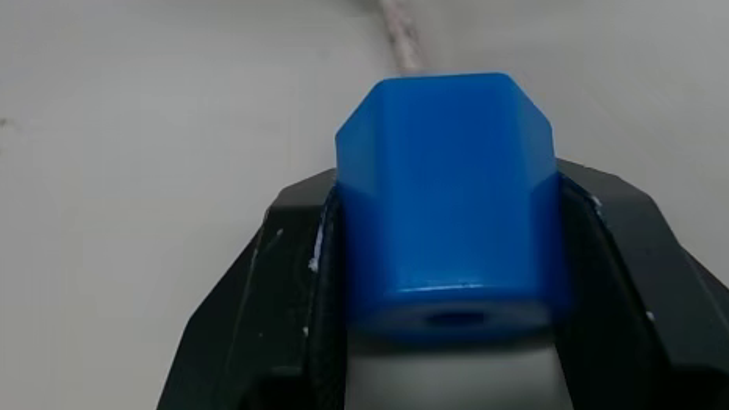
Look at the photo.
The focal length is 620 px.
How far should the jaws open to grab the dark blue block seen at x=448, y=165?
Around 28 millimeters, I'd say.
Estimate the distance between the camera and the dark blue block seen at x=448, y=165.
The camera is 75 millimeters from the dark blue block seen at x=448, y=165.
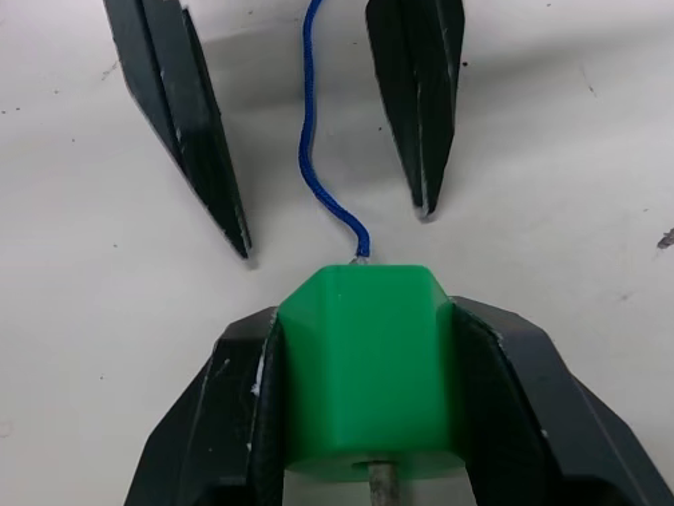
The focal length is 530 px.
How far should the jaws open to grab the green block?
Around 26 millimeters, I'd say.
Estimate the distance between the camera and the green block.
The camera is 77 millimeters from the green block.
